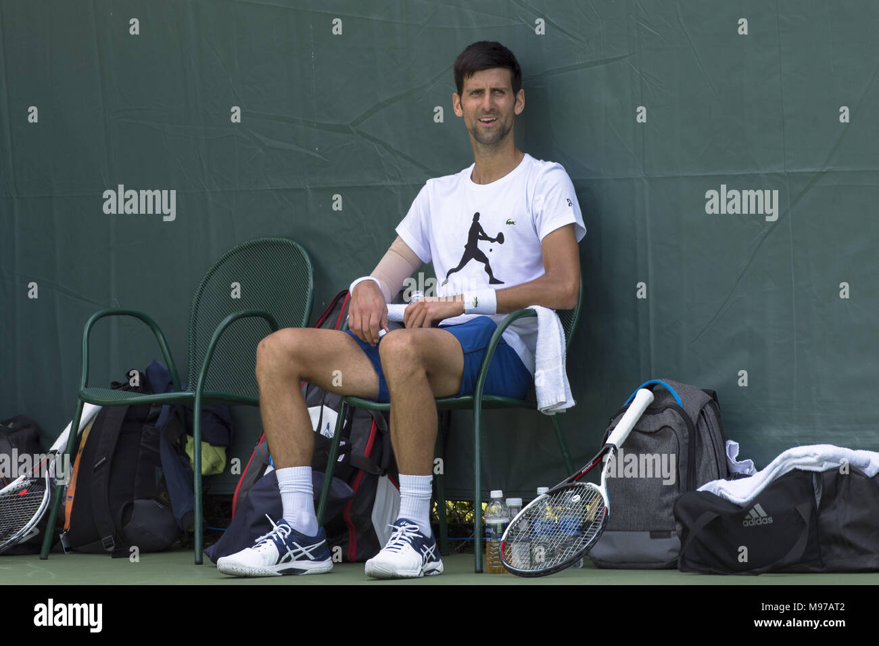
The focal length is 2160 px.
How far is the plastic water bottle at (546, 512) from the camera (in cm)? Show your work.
Edges: (545, 486), (540, 562)
Actual size: about 21.0 cm
Apparent size = sqrt((545 - 540)^2 + (562 - 486)^2) = 76 px
Distance from the camera = focal length * actual size / apparent size = 2160 * 21.0 / 76 = 596.8 cm
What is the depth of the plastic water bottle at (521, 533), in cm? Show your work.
Edges: (515, 497), (522, 569)
Actual size: about 19.8 cm
Apparent size = sqrt((522 - 515)^2 + (569 - 497)^2) = 72 px
Distance from the camera = focal length * actual size / apparent size = 2160 * 19.8 / 72 = 594.0 cm
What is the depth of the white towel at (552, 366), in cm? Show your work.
Edges: (541, 306), (557, 413)
Actual size: about 33.6 cm
Apparent size = sqrt((557 - 541)^2 + (413 - 306)^2) = 108 px
Distance from the camera = focal length * actual size / apparent size = 2160 * 33.6 / 108 = 672.0 cm
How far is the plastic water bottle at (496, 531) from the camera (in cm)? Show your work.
Edges: (496, 489), (496, 574)
Actual size: about 26.1 cm
Apparent size = 574 - 489 = 85 px
Distance from the camera = focal length * actual size / apparent size = 2160 * 26.1 / 85 = 663.2 cm
